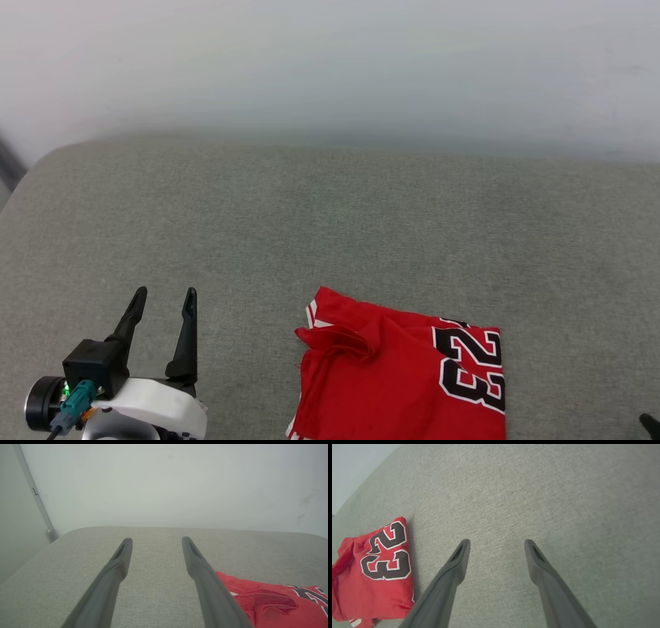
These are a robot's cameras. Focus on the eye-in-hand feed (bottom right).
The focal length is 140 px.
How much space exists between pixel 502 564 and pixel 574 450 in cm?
14.4

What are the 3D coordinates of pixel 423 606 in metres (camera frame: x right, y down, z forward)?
(-0.031, 0.030, 0.058)

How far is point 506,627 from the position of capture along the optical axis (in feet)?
0.47

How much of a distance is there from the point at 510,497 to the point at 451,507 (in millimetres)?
86

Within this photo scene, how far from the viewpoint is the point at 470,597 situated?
164 millimetres

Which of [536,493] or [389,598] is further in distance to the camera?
[389,598]

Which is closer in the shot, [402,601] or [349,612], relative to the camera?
[402,601]

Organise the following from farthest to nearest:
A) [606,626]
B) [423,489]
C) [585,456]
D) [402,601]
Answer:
1. [423,489]
2. [402,601]
3. [585,456]
4. [606,626]

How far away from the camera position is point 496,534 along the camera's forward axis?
160 mm

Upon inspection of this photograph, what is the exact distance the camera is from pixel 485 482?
178mm

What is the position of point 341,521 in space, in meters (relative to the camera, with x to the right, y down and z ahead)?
(-0.508, -0.046, 0.421)

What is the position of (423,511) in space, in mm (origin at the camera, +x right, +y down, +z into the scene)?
(-115, -40, 216)

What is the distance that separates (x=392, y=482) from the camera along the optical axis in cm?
29.6

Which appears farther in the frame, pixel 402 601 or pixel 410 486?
pixel 410 486

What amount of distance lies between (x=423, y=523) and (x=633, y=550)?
0.821 feet

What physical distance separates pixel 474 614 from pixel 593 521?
160 mm

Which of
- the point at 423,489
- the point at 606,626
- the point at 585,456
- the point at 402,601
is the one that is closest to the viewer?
the point at 606,626

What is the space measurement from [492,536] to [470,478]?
9.1 cm

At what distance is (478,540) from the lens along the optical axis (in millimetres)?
167

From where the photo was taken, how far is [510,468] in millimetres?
167

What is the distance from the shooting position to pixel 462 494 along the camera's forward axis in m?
0.19

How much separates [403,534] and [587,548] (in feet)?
0.78

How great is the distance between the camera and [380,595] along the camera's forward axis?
0.20 metres
